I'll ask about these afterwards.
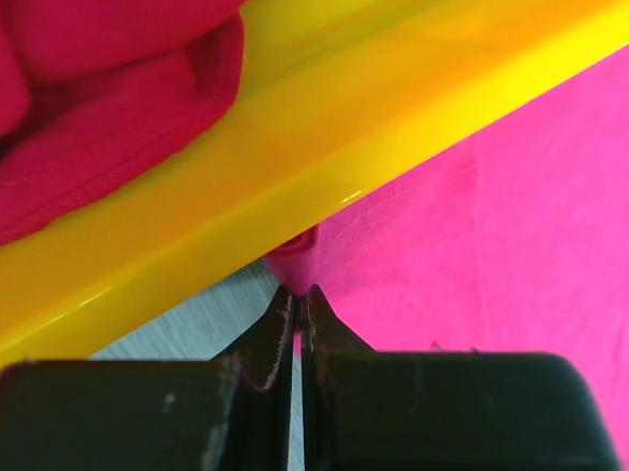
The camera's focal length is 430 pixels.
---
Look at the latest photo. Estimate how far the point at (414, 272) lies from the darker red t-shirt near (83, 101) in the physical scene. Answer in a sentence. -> The Euclidean distance from the darker red t-shirt near (83, 101) to the point at (414, 272) measures 15.7 centimetres.
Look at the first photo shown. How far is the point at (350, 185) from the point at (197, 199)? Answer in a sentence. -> The 3D distance between the point at (350, 185) and the point at (197, 199) comes to 2.9 centimetres.
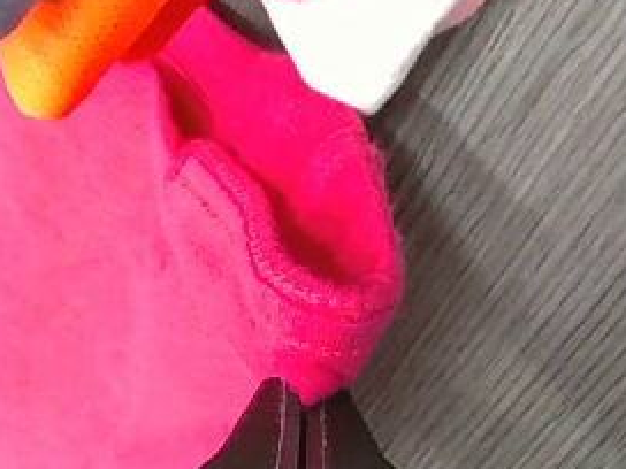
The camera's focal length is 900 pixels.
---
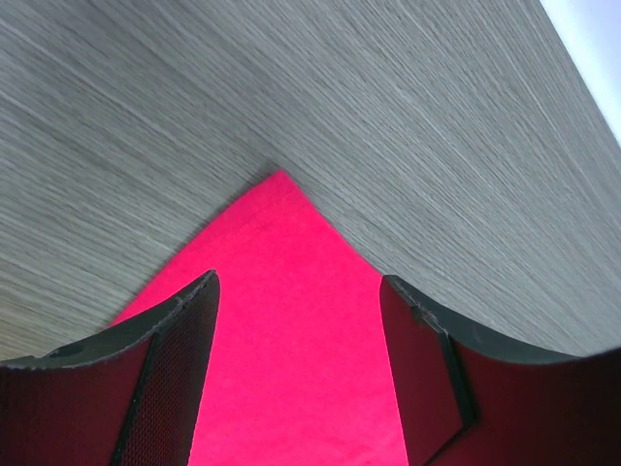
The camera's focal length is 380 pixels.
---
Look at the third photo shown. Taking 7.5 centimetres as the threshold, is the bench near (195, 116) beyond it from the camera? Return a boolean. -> True
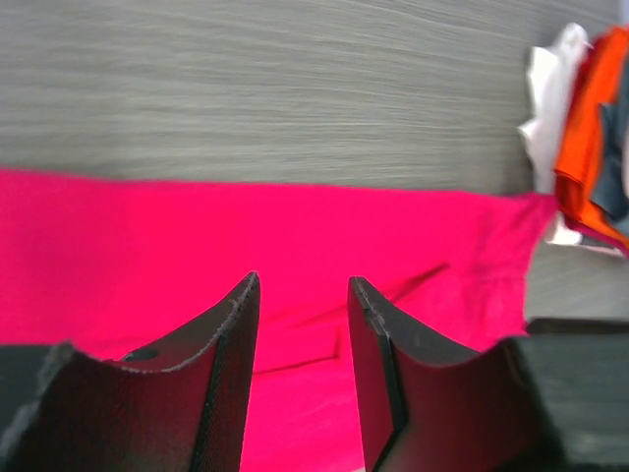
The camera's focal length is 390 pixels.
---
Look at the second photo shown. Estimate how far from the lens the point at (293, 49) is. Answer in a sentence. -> The z-distance from the camera to the point at (293, 49) is 16.2 centimetres.
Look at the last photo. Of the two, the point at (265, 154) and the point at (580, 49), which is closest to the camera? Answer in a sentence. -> Of the point at (265, 154) and the point at (580, 49), the one in front from the camera's view is the point at (265, 154).
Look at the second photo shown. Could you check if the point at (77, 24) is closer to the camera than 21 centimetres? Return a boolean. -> True
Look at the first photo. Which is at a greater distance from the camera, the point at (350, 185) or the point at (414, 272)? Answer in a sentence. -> Comparing the point at (350, 185) with the point at (414, 272), the object at greater depth is the point at (414, 272).
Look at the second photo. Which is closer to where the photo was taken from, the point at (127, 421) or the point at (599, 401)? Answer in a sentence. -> Between the point at (127, 421) and the point at (599, 401), the one that comes first in depth is the point at (599, 401).
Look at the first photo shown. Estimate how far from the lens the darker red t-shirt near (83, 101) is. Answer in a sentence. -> The range from the camera to the darker red t-shirt near (83, 101) is 8.8 centimetres.
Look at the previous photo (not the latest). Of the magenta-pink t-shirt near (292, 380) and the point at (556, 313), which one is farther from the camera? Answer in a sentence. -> Between the point at (556, 313) and the magenta-pink t-shirt near (292, 380), the more distant from the lens is the point at (556, 313).
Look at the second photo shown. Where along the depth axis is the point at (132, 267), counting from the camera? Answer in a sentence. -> From the lens, the point at (132, 267) is about 22.4 centimetres away.
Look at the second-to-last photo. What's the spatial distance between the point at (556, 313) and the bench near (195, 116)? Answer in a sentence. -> In the real scene, the point at (556, 313) and the bench near (195, 116) are separated by 34.6 centimetres, point to point.
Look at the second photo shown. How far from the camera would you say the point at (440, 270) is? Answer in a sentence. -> The estimated depth of the point at (440, 270) from the camera is 17.5 centimetres.
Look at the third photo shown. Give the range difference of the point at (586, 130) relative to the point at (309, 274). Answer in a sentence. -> The additional distance from the camera to the point at (586, 130), beyond the point at (309, 274), is 6.7 centimetres.
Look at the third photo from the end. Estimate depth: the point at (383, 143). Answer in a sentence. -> The point at (383, 143) lies at roughly 18.4 centimetres from the camera.
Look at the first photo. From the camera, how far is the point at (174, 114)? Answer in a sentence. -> Along the camera's viewing axis, the point at (174, 114) is 9.7 centimetres out.
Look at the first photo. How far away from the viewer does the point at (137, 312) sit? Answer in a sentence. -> The distance between the lens and the point at (137, 312) is 7.2 centimetres.
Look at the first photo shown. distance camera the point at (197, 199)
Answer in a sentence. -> Looking through the camera, the point at (197, 199) is about 8.0 centimetres away.
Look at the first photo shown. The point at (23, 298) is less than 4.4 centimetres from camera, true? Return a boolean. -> False
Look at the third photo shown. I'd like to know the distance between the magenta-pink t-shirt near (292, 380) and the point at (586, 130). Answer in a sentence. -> Taking depth into account, the magenta-pink t-shirt near (292, 380) and the point at (586, 130) are 29.5 centimetres apart.
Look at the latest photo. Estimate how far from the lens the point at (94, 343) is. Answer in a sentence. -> The photo places the point at (94, 343) at a depth of 21.9 centimetres.
